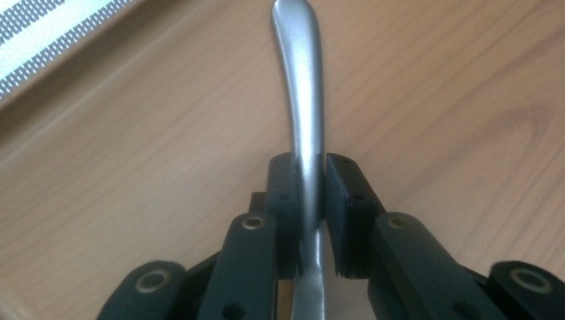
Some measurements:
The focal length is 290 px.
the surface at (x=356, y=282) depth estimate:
10.4 cm
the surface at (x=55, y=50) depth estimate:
11.4 cm
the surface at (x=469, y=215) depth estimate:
12.0 cm
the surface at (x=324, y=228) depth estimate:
9.5 cm
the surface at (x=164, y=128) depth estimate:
11.1 cm
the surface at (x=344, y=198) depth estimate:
7.5 cm
